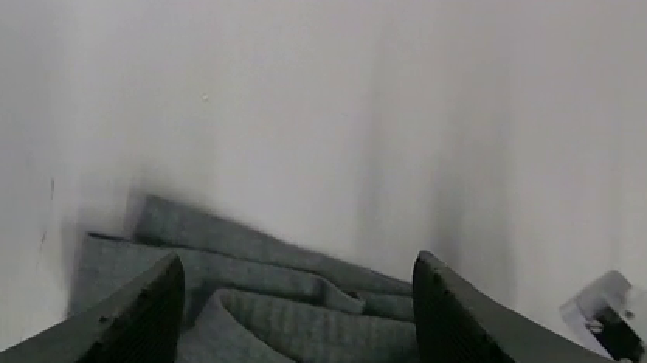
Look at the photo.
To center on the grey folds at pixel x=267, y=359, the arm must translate left.
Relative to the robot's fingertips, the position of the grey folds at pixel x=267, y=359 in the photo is lower.
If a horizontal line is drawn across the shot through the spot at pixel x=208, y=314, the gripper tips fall above it.
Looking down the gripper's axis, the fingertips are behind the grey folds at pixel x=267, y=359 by 4 cm.
